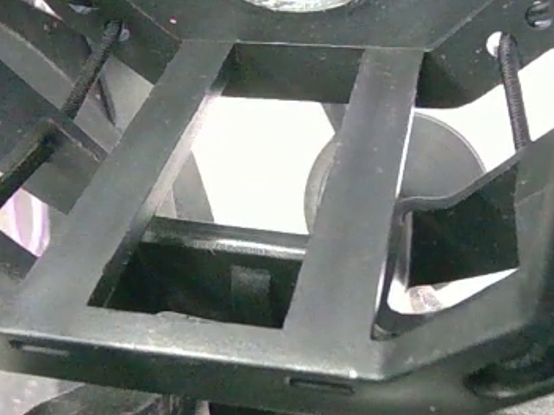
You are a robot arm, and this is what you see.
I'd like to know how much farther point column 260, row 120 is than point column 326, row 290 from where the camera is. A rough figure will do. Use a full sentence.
With point column 326, row 290 set to zero depth, point column 260, row 120 sits at 399 millimeters.
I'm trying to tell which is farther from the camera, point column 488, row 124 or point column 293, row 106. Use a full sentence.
Of the two, point column 488, row 124 and point column 293, row 106, the farther is point column 293, row 106.
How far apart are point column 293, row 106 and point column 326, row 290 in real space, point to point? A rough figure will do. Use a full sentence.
Measured point to point, point column 293, row 106 and point column 326, row 290 are 395 millimeters apart.
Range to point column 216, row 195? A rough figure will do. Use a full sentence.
Judging by eye, point column 216, row 195 is 465 millimeters from the camera.
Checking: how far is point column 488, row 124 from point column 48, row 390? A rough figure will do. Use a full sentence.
The direct distance between point column 488, row 124 and point column 48, row 390 works out to 377 millimeters.
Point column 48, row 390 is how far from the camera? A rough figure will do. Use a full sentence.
Point column 48, row 390 appears at a camera distance of 489 millimeters.
